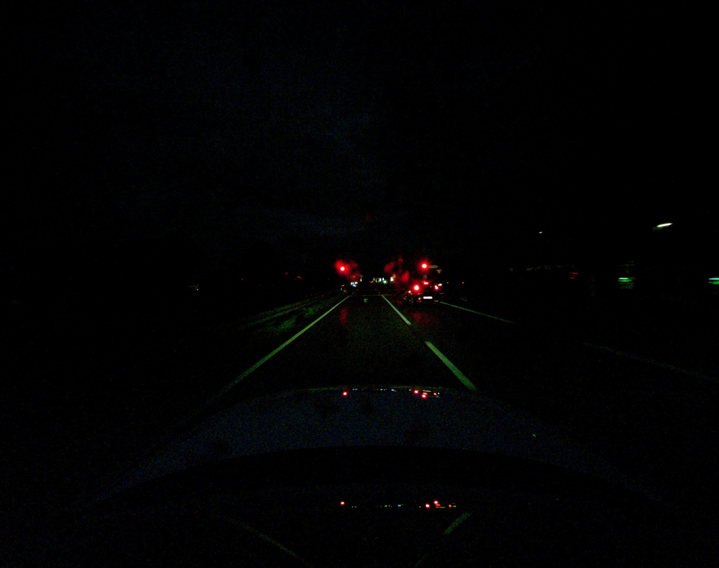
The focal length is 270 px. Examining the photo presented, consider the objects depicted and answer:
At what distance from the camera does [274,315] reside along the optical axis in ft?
28.7

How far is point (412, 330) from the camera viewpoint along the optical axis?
8205 mm

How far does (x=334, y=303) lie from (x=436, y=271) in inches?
798

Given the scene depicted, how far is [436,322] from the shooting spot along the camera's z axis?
31.8 ft

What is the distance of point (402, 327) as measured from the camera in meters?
8.82

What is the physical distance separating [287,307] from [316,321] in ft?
4.05

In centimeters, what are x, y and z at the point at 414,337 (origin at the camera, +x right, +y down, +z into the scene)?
(131, 145, 715)

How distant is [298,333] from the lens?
8057 millimetres

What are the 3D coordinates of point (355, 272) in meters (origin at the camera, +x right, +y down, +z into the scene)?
(-1.99, -2.27, 60.10)

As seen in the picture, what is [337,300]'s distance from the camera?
835 inches

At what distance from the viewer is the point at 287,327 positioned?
837cm

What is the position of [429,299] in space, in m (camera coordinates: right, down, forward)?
(3.71, 0.95, 15.33)

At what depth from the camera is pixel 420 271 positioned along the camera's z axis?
1372 inches

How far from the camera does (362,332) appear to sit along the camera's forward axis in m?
8.09
